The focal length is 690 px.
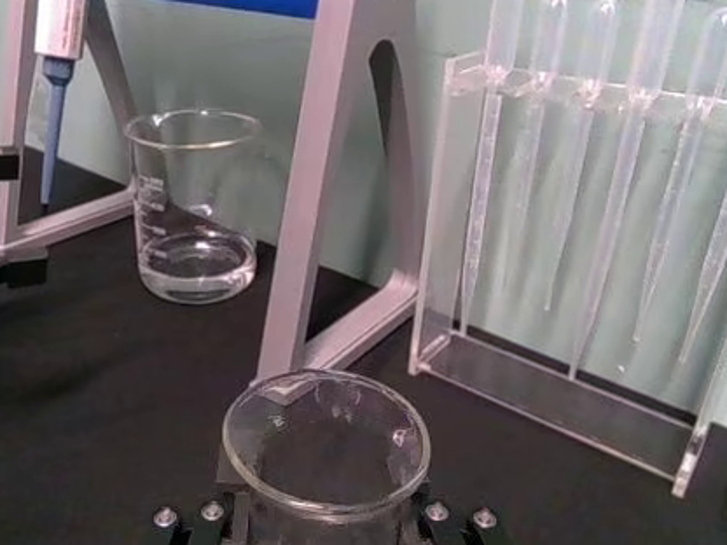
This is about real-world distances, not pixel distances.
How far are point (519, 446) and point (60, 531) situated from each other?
23.0 centimetres

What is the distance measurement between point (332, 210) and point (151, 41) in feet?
0.748

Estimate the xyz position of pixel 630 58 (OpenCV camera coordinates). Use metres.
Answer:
(0.120, -0.098, 0.322)

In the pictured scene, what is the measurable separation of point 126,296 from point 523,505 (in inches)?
11.59

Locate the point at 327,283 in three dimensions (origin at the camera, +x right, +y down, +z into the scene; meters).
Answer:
(-0.028, 0.008, 0.518)

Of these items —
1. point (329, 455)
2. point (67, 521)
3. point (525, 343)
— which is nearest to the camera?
point (329, 455)

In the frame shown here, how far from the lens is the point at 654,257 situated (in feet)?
1.287

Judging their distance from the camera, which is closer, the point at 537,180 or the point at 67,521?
the point at 67,521

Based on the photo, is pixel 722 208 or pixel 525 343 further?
pixel 525 343

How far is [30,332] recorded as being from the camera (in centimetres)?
42.5

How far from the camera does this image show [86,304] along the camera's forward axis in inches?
18.11

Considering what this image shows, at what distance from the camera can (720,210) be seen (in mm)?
364

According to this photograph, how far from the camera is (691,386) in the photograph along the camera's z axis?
0.410 metres

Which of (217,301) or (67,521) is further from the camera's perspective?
(217,301)

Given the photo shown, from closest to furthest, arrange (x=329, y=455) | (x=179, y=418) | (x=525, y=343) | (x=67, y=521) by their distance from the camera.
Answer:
(x=329, y=455)
(x=67, y=521)
(x=179, y=418)
(x=525, y=343)

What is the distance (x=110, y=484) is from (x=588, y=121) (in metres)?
0.309

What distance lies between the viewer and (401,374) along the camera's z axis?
16.60 inches

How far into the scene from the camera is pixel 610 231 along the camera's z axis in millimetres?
400

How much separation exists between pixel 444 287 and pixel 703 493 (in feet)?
0.540

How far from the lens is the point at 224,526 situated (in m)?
0.136

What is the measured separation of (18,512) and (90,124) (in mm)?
463

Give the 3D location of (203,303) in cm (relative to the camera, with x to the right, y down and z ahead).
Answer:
(-11.2, 2.1, 47.4)

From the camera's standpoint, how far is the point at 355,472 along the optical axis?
164 millimetres
